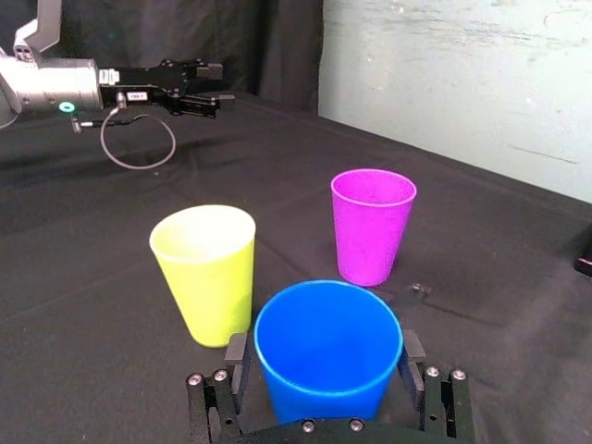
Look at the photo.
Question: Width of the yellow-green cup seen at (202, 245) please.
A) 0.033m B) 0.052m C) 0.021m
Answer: B) 0.052m

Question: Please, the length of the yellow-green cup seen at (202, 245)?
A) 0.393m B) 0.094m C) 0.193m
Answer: B) 0.094m

